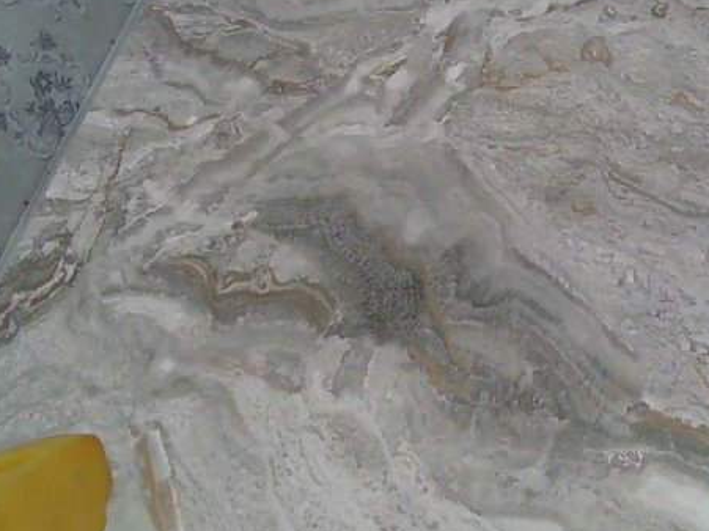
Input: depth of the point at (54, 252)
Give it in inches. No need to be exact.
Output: The point at (54, 252) sits about 11 in away.
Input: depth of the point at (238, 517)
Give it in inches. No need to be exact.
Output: The point at (238, 517) sits about 9 in away.
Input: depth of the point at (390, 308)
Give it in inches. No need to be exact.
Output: The point at (390, 308) sits about 9 in away.
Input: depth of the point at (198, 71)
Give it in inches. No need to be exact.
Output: The point at (198, 71) sits about 12 in away.
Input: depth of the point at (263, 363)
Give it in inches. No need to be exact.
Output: The point at (263, 363) sits about 10 in away.
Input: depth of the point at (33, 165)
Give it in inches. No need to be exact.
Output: The point at (33, 165) sits about 13 in away.
